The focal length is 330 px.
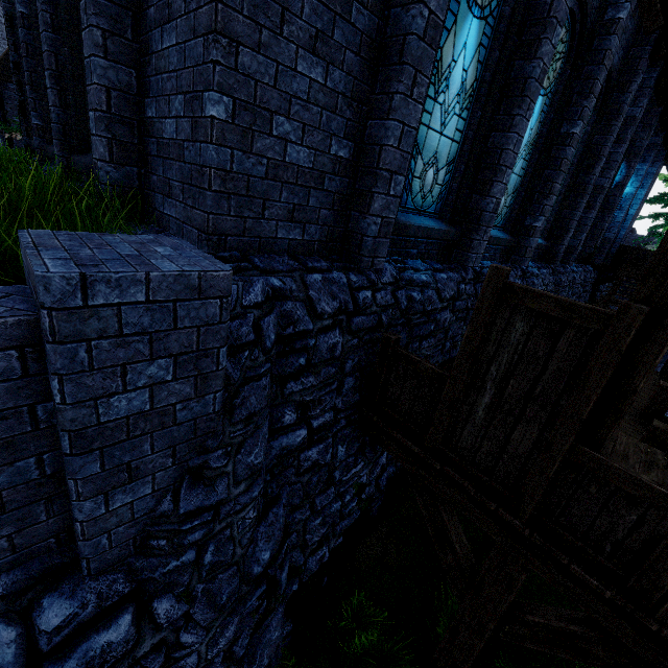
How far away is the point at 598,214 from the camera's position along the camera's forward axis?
12.9 m

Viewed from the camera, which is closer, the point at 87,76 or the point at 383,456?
the point at 87,76

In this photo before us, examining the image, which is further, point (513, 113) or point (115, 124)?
point (513, 113)

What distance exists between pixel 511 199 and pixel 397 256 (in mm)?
4125

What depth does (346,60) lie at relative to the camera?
3336 millimetres

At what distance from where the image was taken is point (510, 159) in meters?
5.61

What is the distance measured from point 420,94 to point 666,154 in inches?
793

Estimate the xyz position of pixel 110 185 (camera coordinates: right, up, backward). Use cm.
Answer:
(-261, 173, -389)

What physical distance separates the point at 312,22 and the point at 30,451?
3.98 metres

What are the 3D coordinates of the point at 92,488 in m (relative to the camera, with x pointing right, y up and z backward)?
(-1.55, -0.99, -2.14)

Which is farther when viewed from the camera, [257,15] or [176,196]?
[176,196]

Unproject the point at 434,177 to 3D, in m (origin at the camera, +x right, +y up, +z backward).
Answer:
(1.57, 2.44, -5.22)

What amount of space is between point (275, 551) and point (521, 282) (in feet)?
26.9

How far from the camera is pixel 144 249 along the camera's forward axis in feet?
7.37

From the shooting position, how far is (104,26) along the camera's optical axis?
3354 mm

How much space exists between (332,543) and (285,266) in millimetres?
3949

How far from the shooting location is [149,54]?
344cm

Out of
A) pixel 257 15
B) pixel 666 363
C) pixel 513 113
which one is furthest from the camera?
pixel 666 363

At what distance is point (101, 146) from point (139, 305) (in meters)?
3.03

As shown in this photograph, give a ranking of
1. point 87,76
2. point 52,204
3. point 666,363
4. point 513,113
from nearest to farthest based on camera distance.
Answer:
point 52,204
point 87,76
point 513,113
point 666,363

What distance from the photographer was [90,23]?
10.8ft

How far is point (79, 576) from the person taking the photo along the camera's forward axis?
2398 millimetres

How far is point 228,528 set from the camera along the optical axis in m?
2.92
